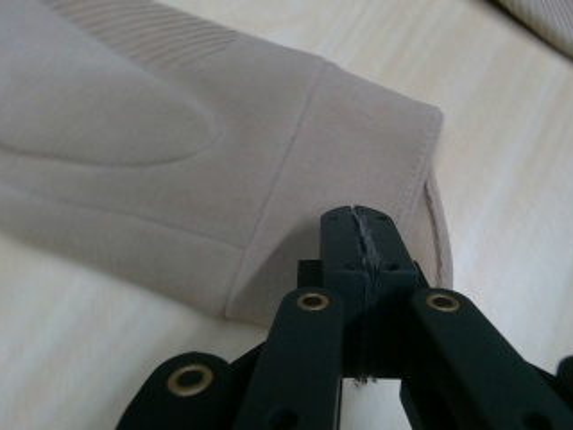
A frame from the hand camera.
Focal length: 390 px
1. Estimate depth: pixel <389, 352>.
3.1 inches
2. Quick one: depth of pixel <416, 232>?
4.1 inches
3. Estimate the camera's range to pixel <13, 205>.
4.3 inches
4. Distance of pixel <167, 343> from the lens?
4.1 inches
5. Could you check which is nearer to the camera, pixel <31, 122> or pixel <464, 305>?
pixel <464, 305>
